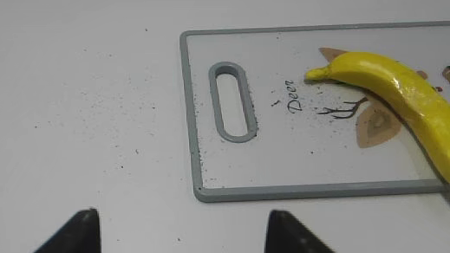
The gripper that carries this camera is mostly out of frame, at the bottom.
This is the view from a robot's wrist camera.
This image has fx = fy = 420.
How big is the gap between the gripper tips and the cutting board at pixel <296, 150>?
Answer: 30.4 cm, roughly.
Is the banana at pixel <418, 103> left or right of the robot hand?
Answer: The answer is right.
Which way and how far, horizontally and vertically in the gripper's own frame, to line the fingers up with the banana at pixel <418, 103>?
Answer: Move the gripper 22.3 cm right and 4.5 cm down.
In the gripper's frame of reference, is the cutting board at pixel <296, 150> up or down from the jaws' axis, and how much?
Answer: It's 8.7 cm down in the gripper's frame.
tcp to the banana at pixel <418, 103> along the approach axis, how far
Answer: It's 28.4 cm.
